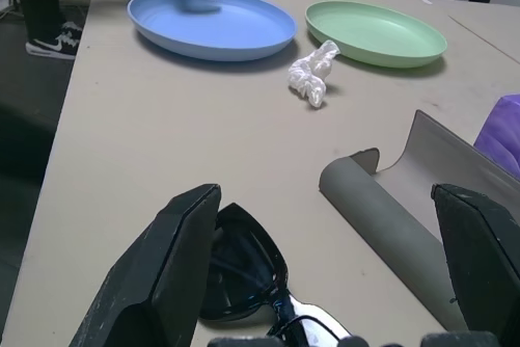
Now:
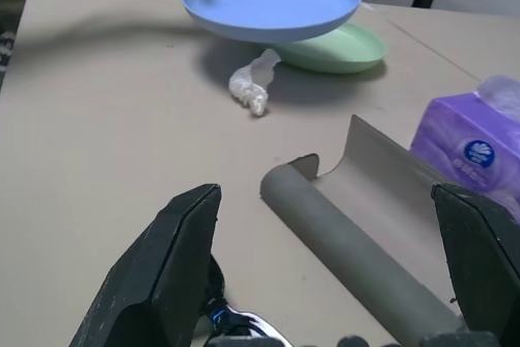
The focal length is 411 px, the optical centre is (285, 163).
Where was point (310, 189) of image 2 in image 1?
[372, 184]
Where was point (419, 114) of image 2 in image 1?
[482, 113]
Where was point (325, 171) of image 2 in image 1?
[385, 166]
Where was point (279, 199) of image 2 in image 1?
[339, 193]
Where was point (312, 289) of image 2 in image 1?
[373, 285]
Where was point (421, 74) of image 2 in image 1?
[483, 71]
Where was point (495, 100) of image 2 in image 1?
out of view
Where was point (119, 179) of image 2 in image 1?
[182, 164]
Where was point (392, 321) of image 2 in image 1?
[457, 324]
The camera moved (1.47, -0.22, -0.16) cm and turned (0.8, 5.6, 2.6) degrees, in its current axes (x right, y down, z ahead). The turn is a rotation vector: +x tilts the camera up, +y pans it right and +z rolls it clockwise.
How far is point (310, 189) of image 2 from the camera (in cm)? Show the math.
Match in image 1: (372, 184)
Lens distortion: small
Corrected for the turn = (372, 184) rotated by (-0.8, -5.6, -2.6) degrees = (332, 186)
Shift in x = 332 - 310 = 22 px
Pixels from centre = 332 - 285 = 47 px
Depth = (focal length * move right - pixels from centre * move ahead) / shift = (411 * 1.47 - 47 * (-0.16)) / 22 = (604.17 - (-7.52)) / 22 = 611.69 / 22 = 27.8 cm
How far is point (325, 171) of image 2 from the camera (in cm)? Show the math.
Match in image 1: (385, 166)
Lens distortion: small
Corrected for the turn = (385, 166) rotated by (-0.8, -5.6, -2.6) degrees = (343, 168)
Shift in x = 343 - 325 = 18 px
Pixels from centre = 343 - 285 = 58 px
Depth = (focal length * move right - pixels from centre * move ahead) / shift = (411 * 1.47 - 58 * (-0.16)) / 18 = (604.17 - (-9.28)) / 18 = 613.45 / 18 = 34.1 cm
